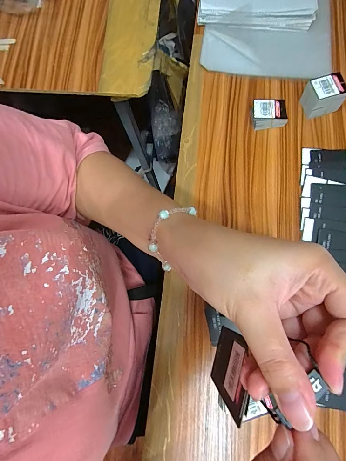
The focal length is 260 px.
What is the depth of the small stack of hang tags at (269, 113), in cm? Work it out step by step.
Edge pixels: (250, 115), (287, 115)
Physical size ≈ 6.1 cm
Apparent size = 287 − 250 = 37 px
Distance from the camera = focal length × physical size / apparent size = 260 × 6.1 / 37 = 42.9 cm
